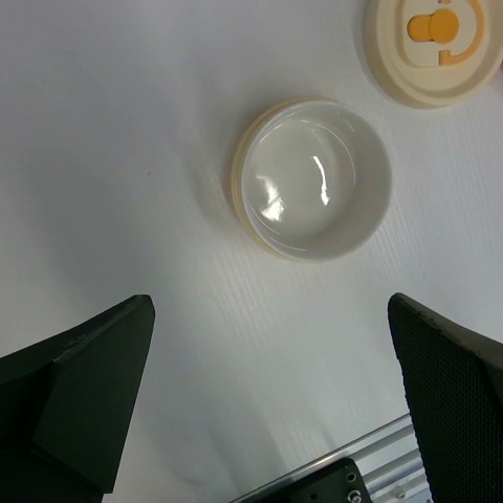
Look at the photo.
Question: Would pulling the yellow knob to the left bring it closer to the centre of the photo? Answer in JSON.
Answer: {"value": "yes"}

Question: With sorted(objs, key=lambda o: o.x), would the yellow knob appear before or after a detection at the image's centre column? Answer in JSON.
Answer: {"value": "after"}

